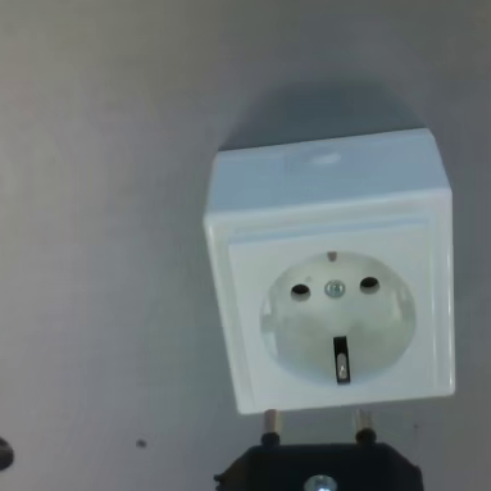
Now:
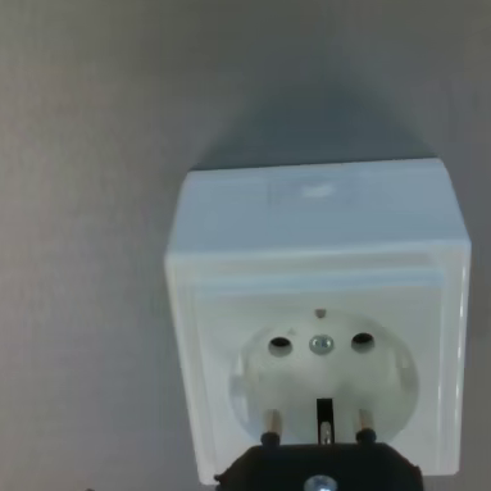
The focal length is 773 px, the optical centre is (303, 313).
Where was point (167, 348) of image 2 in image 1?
[202, 308]
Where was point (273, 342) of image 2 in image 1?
[294, 289]
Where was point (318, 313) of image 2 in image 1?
[330, 256]
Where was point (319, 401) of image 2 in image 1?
[336, 339]
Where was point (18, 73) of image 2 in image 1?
[70, 76]
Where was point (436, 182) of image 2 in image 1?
[423, 147]
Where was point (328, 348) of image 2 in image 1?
[341, 292]
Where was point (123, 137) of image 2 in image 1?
[159, 126]
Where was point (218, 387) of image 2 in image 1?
[251, 325]
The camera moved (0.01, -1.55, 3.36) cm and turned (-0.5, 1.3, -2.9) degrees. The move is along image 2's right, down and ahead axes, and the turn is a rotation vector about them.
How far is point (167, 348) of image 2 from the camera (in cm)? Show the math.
Match in image 1: (202, 308)
Lens distortion: small
Corrected for the turn = (202, 308) rotated by (0.5, -1.3, 2.9) degrees = (185, 296)
Shift in y = 296 - 348 = -52 px
Pixels from centre = 296 - 313 = -17 px
Depth = (focal length * move down - pixels from centre * move ahead) / shift = (773 * (-1.55) - (-17) * 3.36) / (-52) = (-1198.15 - (-57.12)) / (-52) = -1141.03 / (-52) = 21.9 cm
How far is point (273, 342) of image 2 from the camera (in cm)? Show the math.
Match in image 1: (294, 289)
Lens distortion: small
Corrected for the turn = (294, 289) rotated by (0.5, -1.3, 2.9) degrees = (278, 281)
Shift in y = 281 - 342 = -61 px
Pixels from centre = 281 - 313 = -32 px
Depth = (focal length * move down - pixels from centre * move ahead) / shift = (773 * (-1.55) - (-32) * 3.36) / (-61) = (-1198.15 - (-107.52)) / (-61) = -1090.63 / (-61) = 17.9 cm
